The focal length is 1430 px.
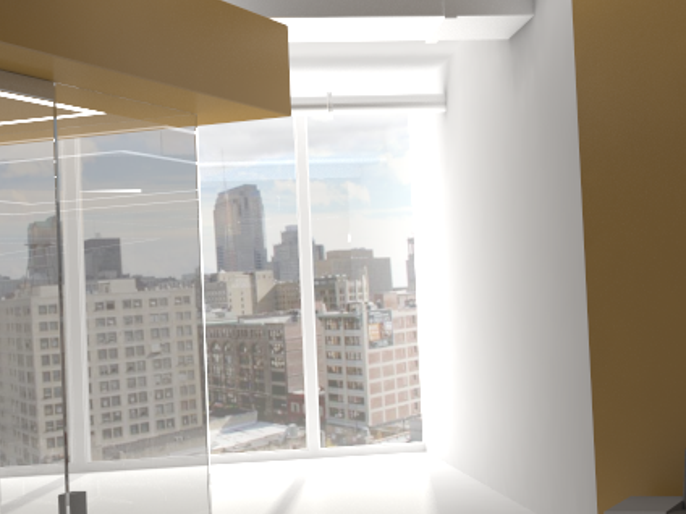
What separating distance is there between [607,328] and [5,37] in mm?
4691

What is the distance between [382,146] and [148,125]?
27.9 ft

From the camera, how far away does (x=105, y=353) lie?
9.41 meters

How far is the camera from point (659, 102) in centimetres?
1005

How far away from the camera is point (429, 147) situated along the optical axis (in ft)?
55.7

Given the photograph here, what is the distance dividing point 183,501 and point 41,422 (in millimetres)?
1731

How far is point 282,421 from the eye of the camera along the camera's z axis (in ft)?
59.2

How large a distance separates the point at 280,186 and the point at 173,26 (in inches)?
345

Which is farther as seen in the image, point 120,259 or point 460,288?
point 460,288

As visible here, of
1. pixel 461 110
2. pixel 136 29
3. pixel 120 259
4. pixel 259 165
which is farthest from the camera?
pixel 259 165

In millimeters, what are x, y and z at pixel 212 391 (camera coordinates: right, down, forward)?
(-1608, 1678, 17975)

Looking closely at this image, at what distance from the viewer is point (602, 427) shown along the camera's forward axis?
33.4 ft

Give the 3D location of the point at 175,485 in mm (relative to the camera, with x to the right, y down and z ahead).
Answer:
(-1159, 1593, 10090)

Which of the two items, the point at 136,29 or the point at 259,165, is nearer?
the point at 136,29

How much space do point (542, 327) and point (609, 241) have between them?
5.29 ft

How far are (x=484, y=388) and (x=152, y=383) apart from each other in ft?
16.6

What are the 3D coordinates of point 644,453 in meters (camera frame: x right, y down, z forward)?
(2.13, 1.39, 10.04)

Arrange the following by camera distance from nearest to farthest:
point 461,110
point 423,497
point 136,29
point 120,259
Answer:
point 136,29 < point 120,259 < point 423,497 < point 461,110

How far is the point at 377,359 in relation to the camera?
18.2 m

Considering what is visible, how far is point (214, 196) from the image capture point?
18086mm

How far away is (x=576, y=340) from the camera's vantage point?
34.6 feet

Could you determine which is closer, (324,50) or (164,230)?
(164,230)

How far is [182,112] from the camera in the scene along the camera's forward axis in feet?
34.3
